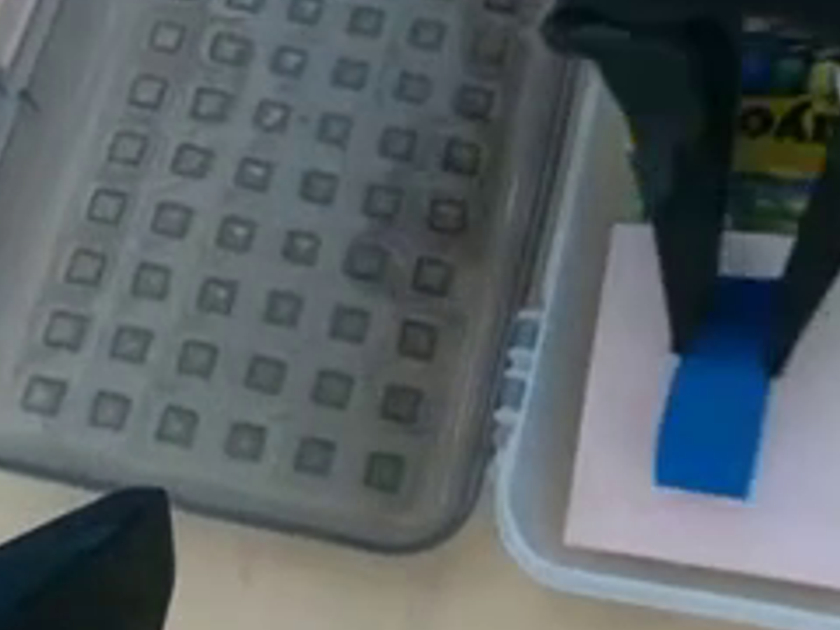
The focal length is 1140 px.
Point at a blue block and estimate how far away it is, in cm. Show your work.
Pixel: (722, 386)
Opposite edges: (701, 493), (736, 282)
Span in pixels = √((736 - 701)² + (493 - 282)²) = 214 px
Physical span ≈ 4.6 cm
Distance = focal length · physical span / span in pixels = 1140 · 4.6 / 214 = 24.5 cm
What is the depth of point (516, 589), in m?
0.27
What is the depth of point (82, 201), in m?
0.31
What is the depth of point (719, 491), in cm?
22.9
